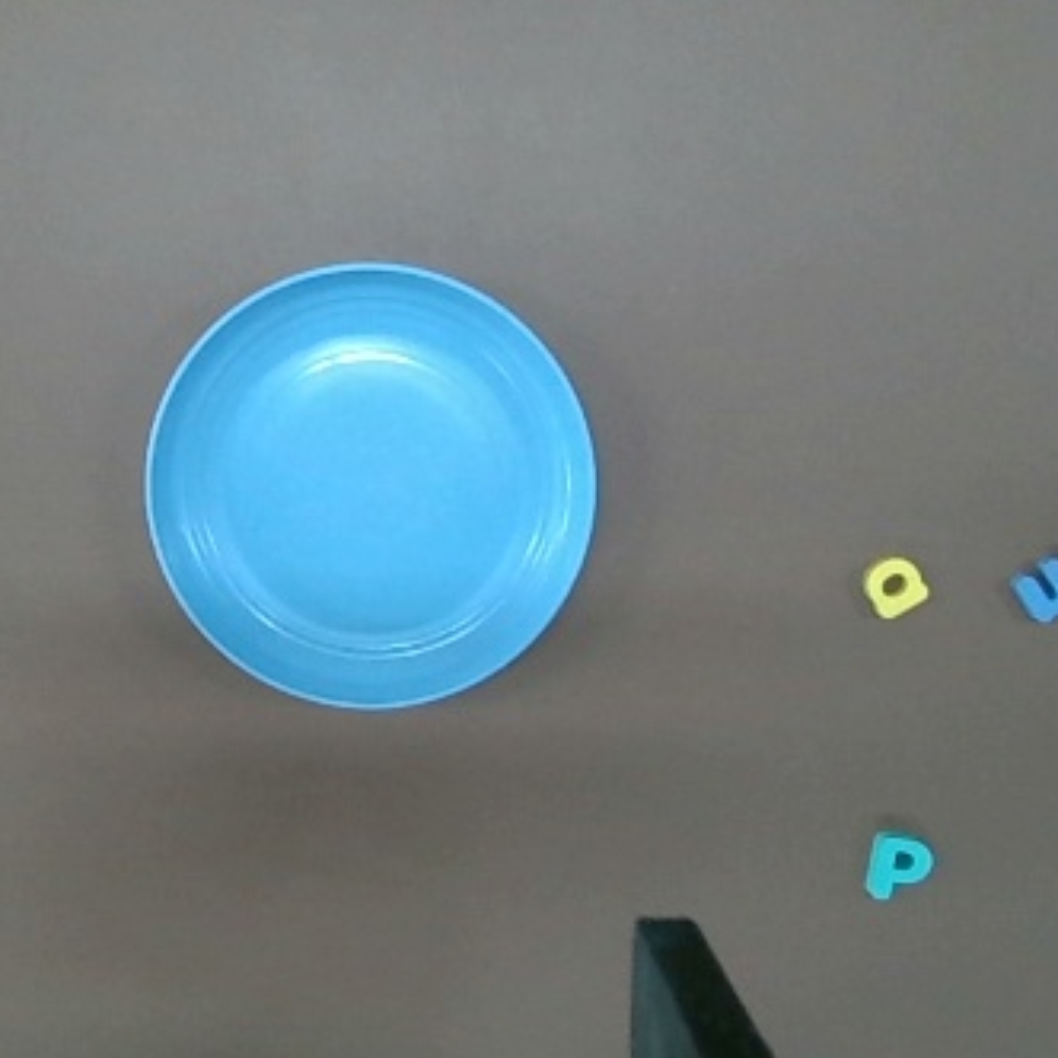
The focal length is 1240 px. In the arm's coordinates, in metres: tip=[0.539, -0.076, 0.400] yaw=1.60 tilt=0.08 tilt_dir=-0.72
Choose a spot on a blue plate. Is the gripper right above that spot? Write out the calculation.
Blue plate: at (374, 457)
Spot straight below the gripper: (375, 487)
Offset right in the picture: about -0.001 m
Offset up in the picture: about 0.013 m
Picture right, in the arm's axes = (cos(yaw), sin(yaw)) = (cos(1.60), sin(1.60)) = (-0.029, 1.000)
Picture up, in the arm's axes = (-sin(yaw), cos(yaw)) = (-1.000, -0.029)
Move = offset right * picture right + offset up * picture up = -0.001 * (-0.029, 1.000) + 0.013 * (-1.000, -0.029) = (-0.013, -0.001) m
Target = tip + move = (0.539, -0.076) + (-0.013, -0.001) = (0.526, -0.077) m
Distance to move = sqrt((-0.013)^2 + (-0.001)^2) = 0.013 m
Lined up (within 0.02 m)? 0.013 < 0.02, so yes
